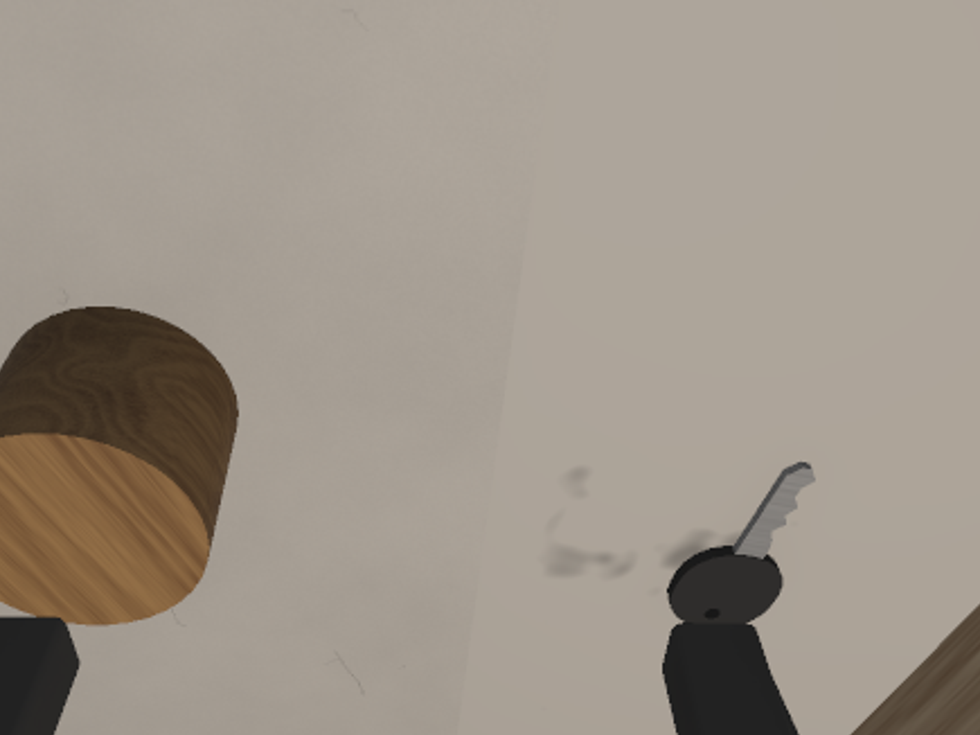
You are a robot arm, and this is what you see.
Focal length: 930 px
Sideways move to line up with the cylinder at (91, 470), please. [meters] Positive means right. -0.049
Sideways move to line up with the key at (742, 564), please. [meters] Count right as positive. 0.081
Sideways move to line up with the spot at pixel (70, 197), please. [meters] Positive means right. -0.058
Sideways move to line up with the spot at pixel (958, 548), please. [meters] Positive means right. 0.134
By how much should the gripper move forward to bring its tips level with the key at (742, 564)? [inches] 3.6
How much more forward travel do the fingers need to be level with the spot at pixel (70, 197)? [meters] 0.088
